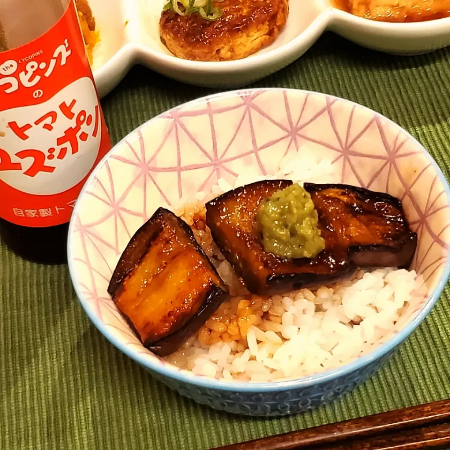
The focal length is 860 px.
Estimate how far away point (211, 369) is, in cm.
26.4
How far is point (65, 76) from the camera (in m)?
0.27
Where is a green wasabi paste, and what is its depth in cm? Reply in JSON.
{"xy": [290, 224], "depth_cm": 26.6}
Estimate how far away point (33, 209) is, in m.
0.30
